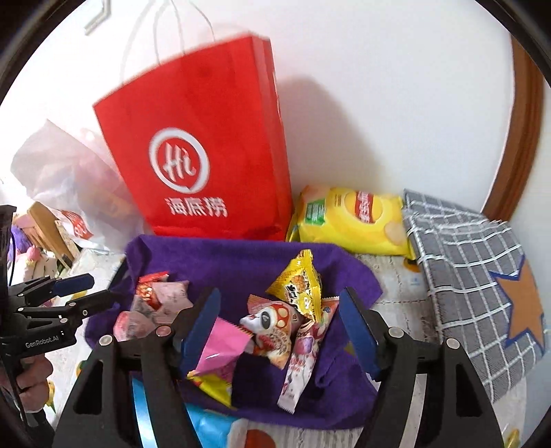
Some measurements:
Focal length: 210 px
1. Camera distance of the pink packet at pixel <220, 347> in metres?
0.132
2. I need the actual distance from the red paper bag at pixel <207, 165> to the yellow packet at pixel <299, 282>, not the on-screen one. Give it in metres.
0.154
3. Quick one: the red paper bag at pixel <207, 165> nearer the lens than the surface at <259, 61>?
No.
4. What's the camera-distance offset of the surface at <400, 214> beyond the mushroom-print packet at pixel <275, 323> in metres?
0.106
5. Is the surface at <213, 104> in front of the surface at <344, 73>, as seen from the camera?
Yes.
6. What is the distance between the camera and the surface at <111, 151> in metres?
0.204
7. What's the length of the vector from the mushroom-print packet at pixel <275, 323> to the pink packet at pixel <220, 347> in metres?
0.057
